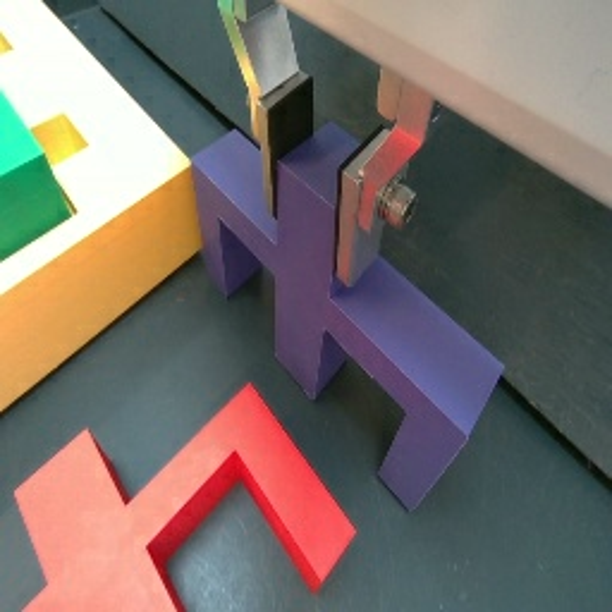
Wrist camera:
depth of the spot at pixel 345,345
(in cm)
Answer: The camera is 16.3 centimetres from the spot at pixel 345,345.
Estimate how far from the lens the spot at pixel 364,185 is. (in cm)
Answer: I'd say 11.4 centimetres.
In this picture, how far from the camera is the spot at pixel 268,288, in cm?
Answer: It's about 23.9 centimetres away.
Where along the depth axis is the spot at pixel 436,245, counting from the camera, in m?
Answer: About 0.226 metres.
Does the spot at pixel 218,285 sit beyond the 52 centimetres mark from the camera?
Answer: No
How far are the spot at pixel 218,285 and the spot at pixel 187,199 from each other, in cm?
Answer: Estimated: 4.3 centimetres.
